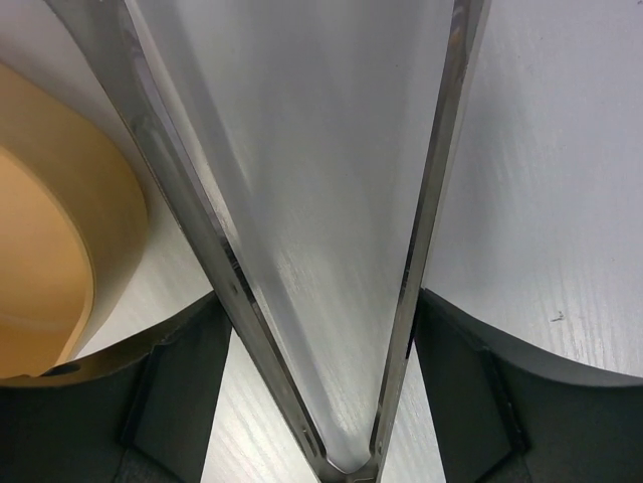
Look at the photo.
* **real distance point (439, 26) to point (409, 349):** 0.12m
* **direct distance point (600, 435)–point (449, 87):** 0.10m
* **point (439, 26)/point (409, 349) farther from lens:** Point (409, 349)
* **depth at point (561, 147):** 0.12m
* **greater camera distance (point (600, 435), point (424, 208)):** Point (424, 208)
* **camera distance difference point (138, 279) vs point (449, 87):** 0.04m
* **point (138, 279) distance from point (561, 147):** 0.16m
